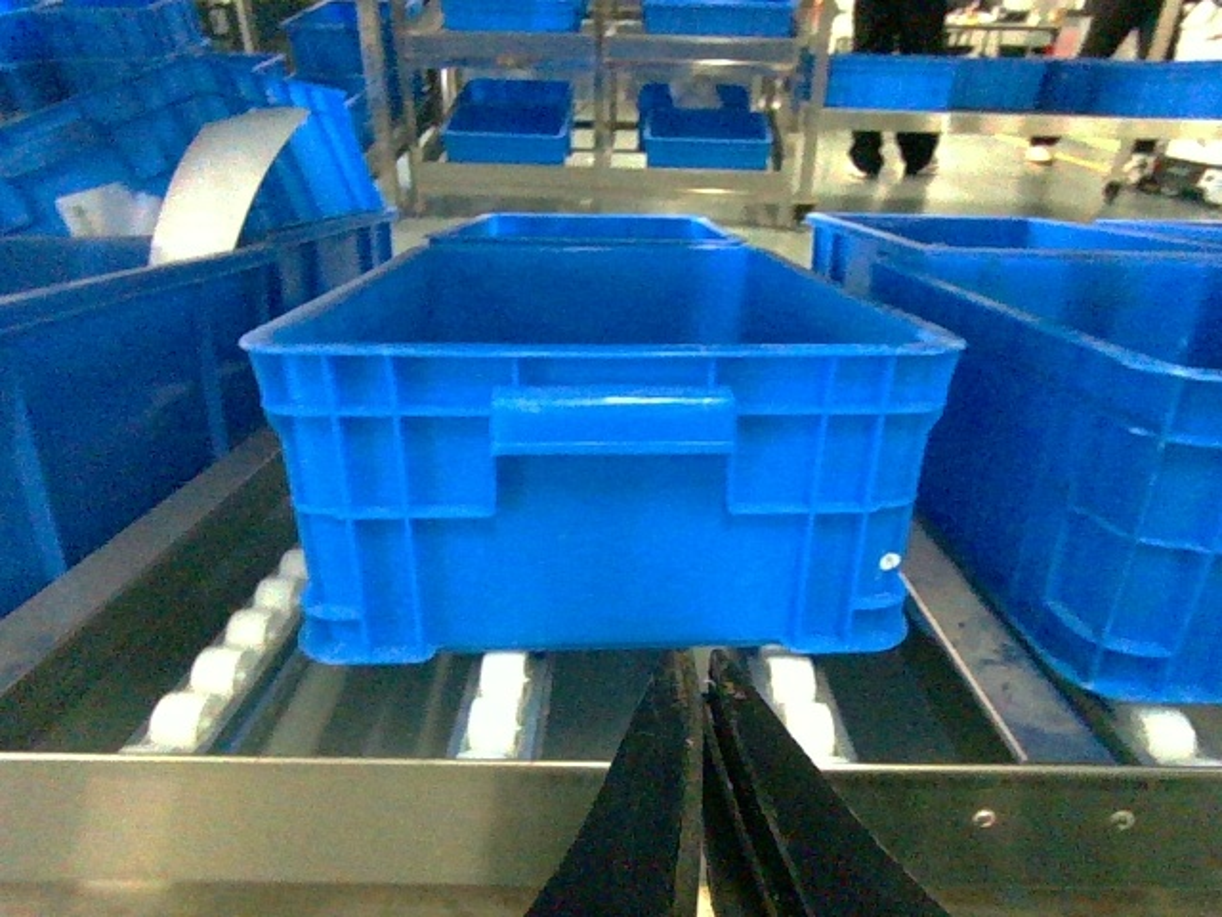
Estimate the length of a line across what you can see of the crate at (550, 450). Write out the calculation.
Real span ≈ 29.0 cm
Endpoints: (288, 457), (925, 441)
Apparent span = sqrt((925 - 288)^2 + (457 - 441)^2) = 637 px
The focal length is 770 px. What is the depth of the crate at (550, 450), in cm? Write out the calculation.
Depth = focal length * real span / apparent span = 770 * 29.0 / 637 = 35.1 cm
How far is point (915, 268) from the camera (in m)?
0.693
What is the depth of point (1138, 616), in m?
0.353
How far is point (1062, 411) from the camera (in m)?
0.376
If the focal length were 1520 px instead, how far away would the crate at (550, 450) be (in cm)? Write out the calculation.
Depth = focal length * real span / apparent span = 1520 * 29.0 / 637 = 69.2 cm
